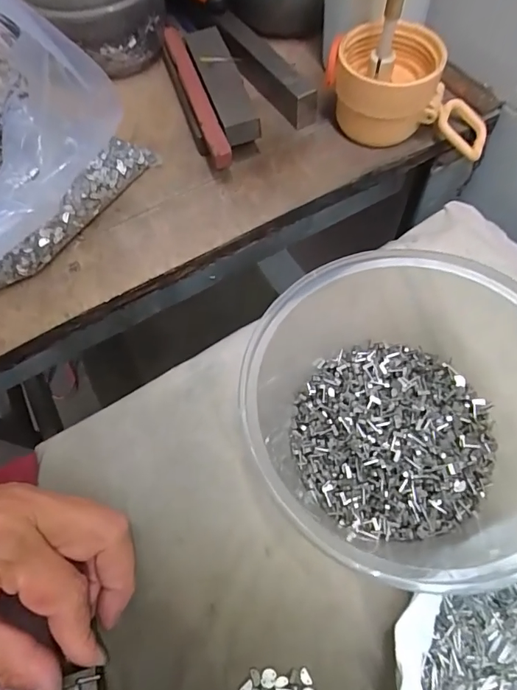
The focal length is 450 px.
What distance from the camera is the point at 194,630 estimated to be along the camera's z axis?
209mm

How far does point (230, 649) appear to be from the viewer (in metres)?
0.20

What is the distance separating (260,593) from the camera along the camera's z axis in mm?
214

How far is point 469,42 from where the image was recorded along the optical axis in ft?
1.24

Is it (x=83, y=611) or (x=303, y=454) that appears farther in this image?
(x=303, y=454)

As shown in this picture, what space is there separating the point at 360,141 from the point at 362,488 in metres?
0.22

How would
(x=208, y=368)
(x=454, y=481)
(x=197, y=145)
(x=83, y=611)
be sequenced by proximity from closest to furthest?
(x=83, y=611)
(x=454, y=481)
(x=208, y=368)
(x=197, y=145)

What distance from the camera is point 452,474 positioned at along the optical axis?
219 mm

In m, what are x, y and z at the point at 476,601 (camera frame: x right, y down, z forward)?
(0.096, 0.113, 0.198)

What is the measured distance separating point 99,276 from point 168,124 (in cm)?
14.1

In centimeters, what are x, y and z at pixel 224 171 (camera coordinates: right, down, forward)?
(-2.3, -11.7, 30.5)

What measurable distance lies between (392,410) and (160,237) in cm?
17.6

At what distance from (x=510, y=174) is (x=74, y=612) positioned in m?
0.40

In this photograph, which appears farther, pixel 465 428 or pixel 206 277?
pixel 206 277

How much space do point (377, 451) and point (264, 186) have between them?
0.18 metres

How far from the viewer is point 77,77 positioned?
0.685 ft

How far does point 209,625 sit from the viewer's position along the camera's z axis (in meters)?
0.21

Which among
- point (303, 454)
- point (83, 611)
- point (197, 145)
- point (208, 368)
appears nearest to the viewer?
point (83, 611)

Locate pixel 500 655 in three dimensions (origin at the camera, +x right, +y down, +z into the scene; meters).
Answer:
(0.101, 0.130, 0.189)

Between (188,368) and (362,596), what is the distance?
0.504 ft

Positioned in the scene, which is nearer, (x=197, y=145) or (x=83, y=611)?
(x=83, y=611)

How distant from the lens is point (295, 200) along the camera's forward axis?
29.1cm

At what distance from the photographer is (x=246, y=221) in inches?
11.26
